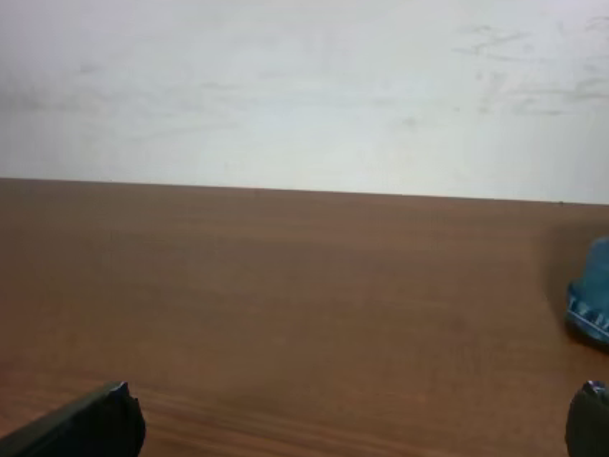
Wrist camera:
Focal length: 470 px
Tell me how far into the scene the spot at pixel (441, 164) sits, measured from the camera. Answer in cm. Depth: 59.7 centimeters.
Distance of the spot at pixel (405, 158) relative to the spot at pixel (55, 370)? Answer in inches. Straight line: 17.6 inches.
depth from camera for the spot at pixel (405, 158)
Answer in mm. About 609 millimeters from the camera.
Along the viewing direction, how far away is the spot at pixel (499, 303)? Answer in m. It's roughly 0.396 meters from the lens.
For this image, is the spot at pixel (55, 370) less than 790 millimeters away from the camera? yes
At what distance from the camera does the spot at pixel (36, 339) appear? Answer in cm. 42.4 centimeters.
